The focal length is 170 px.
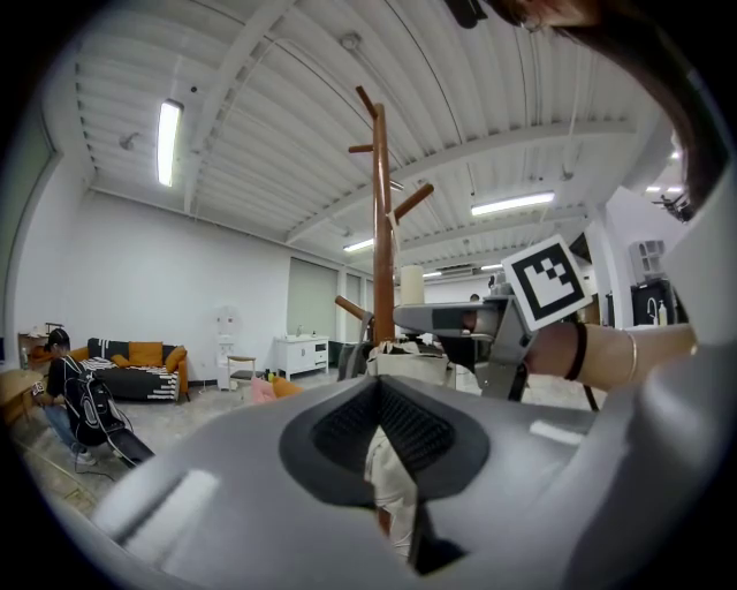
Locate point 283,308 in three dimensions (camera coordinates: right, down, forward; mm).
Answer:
(-1735, 310, 3180)

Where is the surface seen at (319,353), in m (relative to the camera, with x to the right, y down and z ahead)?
(-1.043, 1.204, 3.248)

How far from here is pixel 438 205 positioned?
7.917 feet

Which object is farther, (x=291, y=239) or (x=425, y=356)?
(x=291, y=239)

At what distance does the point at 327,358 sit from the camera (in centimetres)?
341.5

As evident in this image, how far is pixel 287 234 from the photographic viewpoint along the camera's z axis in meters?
3.140

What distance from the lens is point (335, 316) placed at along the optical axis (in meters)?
4.396

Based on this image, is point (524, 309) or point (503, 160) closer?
point (524, 309)

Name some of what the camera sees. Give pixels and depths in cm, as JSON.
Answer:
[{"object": "stand", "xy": [381, 229], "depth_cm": 27.0}]

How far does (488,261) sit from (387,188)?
4683 mm

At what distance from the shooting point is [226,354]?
6.996ft

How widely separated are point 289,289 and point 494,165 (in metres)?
3.914

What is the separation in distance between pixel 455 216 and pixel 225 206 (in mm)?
3807

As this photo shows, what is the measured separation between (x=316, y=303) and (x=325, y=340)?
94.3 centimetres

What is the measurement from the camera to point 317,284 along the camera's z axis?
3.987 m

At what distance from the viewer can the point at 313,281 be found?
3.909m

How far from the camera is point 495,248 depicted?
3662 millimetres

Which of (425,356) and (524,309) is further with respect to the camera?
(425,356)
